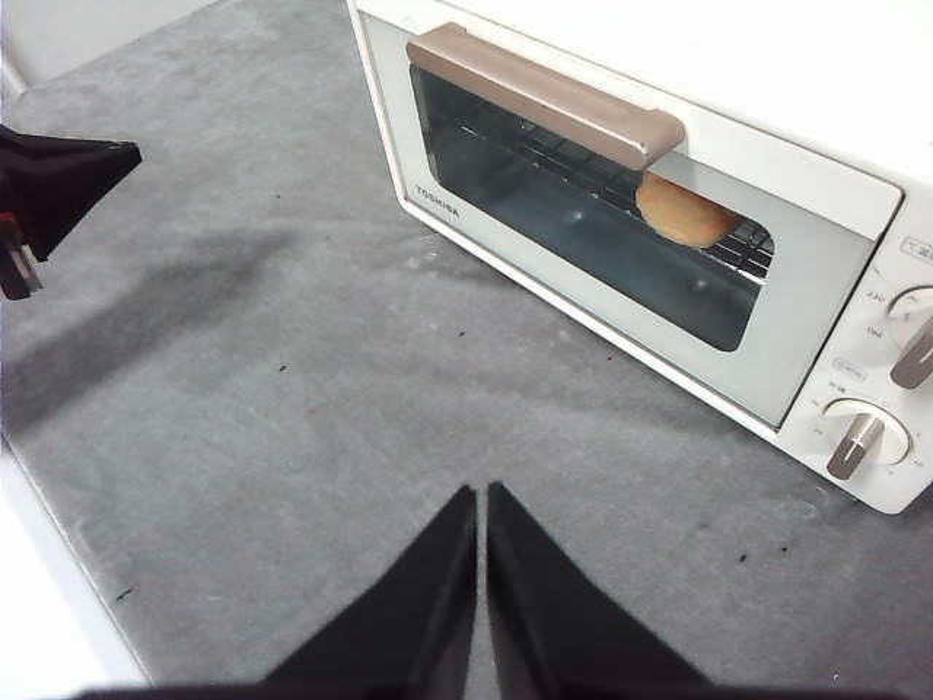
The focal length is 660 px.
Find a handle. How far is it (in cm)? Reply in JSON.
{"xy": [623, 131], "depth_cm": 25.0}
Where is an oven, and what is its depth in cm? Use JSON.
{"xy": [802, 263], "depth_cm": 25.9}
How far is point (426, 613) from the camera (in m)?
0.079
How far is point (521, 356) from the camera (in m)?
0.433
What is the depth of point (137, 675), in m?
0.338
